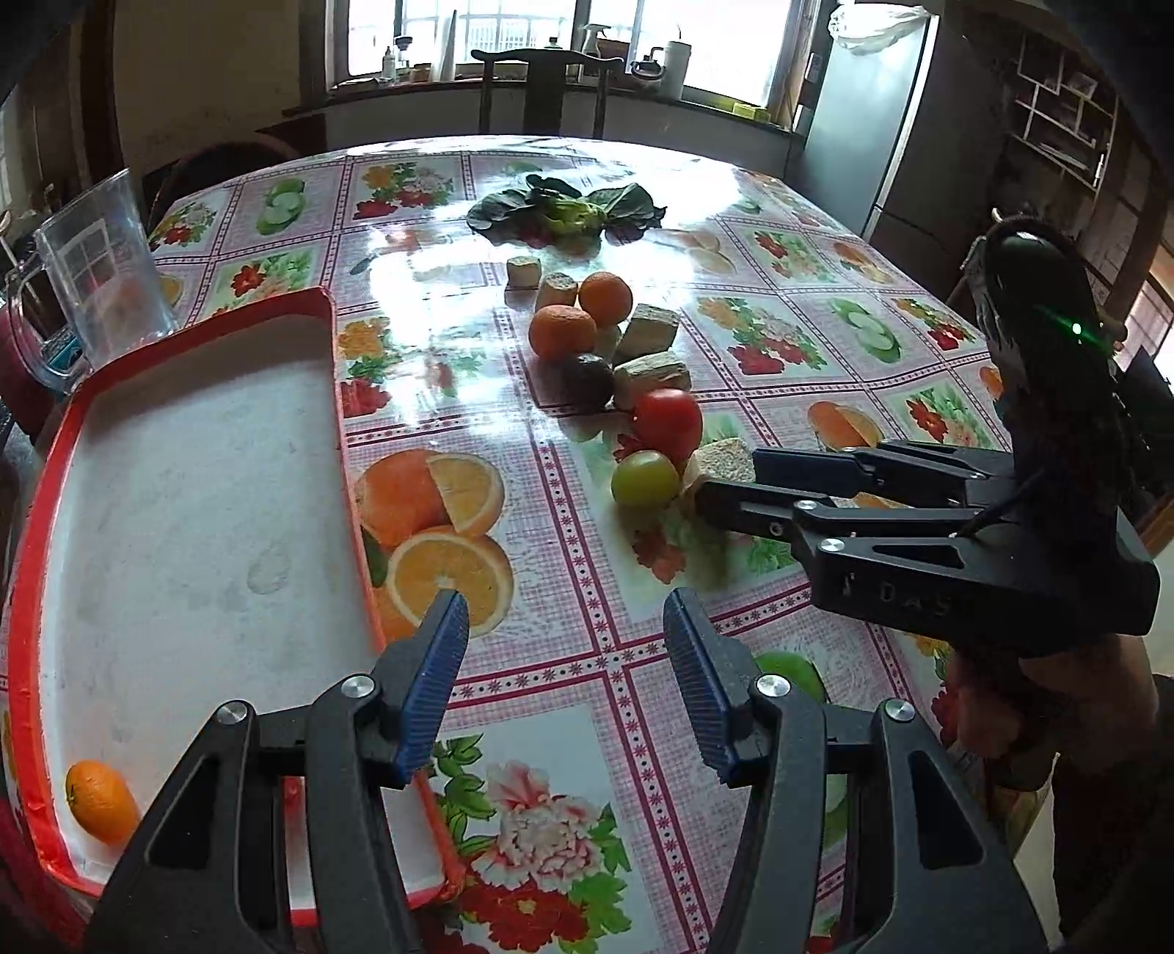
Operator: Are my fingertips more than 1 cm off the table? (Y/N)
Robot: Y
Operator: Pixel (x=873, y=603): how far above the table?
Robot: 7.4 cm
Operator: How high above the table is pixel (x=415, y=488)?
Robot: 0.0 cm
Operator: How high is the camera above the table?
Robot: 15.7 cm
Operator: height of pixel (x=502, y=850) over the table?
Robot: 0.0 cm
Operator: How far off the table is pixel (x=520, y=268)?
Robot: 1.6 cm
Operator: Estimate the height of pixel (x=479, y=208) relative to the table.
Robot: 1.6 cm
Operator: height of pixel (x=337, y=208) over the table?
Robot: 2.5 cm
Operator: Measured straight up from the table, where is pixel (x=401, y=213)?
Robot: 1.7 cm
